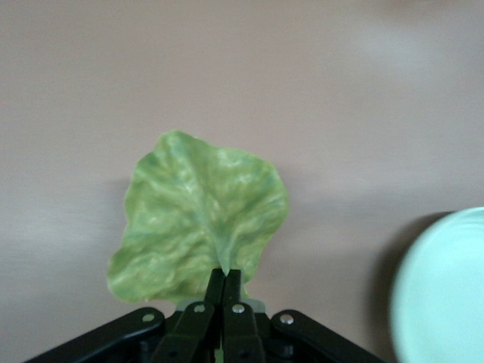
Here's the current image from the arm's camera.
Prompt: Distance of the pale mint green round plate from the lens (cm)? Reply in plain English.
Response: I'd say 26.2 centimeters.

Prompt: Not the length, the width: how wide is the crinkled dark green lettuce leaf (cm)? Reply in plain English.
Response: It's about 8.2 centimeters across.

